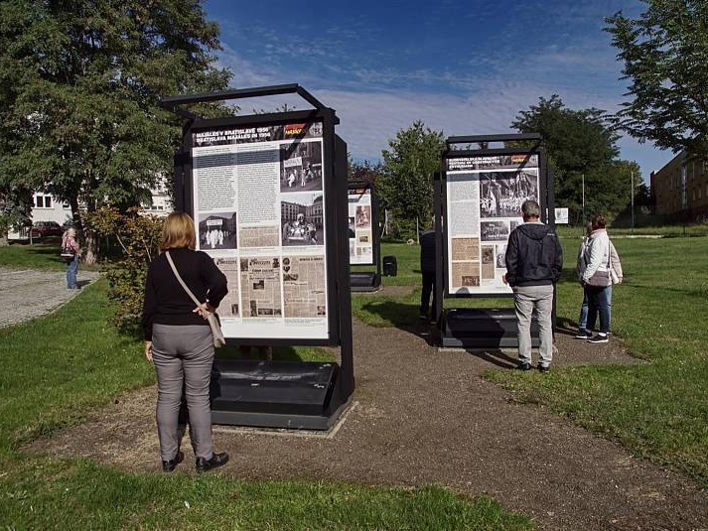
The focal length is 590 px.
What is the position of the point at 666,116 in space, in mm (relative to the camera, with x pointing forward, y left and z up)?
(12629, -6727, 3202)

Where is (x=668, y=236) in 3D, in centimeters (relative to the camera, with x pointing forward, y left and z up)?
(4331, -2322, 212)

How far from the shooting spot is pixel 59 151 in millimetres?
25674

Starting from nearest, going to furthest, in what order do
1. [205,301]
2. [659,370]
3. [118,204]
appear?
[205,301]
[659,370]
[118,204]

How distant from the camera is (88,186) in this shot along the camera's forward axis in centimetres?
2693

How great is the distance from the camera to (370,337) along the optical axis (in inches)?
376

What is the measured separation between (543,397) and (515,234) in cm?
205

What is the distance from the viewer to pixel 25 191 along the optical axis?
96.3ft

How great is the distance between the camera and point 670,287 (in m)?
15.2

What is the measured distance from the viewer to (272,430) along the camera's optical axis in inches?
204

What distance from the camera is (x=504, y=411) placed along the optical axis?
5547 mm

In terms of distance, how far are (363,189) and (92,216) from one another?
10.4m

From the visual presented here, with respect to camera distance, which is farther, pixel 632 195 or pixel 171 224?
pixel 632 195

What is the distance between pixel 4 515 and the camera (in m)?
3.70

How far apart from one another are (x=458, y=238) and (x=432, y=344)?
5.37 ft

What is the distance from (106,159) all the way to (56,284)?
7.70 m

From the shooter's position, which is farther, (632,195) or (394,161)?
(632,195)

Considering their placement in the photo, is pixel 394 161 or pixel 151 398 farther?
pixel 394 161

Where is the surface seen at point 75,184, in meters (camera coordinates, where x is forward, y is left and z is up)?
(27.49, 12.86, 3.77)

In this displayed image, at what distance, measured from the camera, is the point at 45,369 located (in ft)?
25.0

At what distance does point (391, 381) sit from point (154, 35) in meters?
28.8

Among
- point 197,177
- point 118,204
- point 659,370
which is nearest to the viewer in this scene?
point 197,177

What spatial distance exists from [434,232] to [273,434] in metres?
5.28
